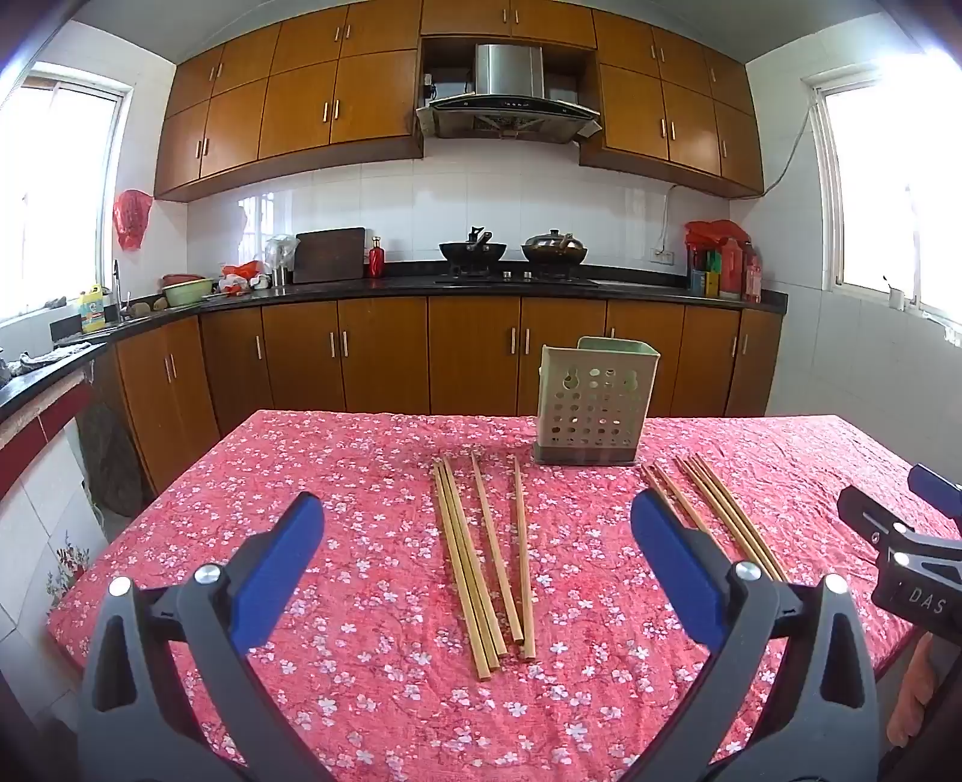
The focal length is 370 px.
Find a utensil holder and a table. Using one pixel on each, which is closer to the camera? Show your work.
Utensil holder: pixel (590, 409), depth ≈ 41.4 cm
Table: pixel (181, 518), depth ≈ 28.3 cm
Depths: 28.3 < 41.4
Answer: table
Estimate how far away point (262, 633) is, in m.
0.062
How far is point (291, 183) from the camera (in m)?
1.739
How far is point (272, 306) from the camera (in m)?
1.424
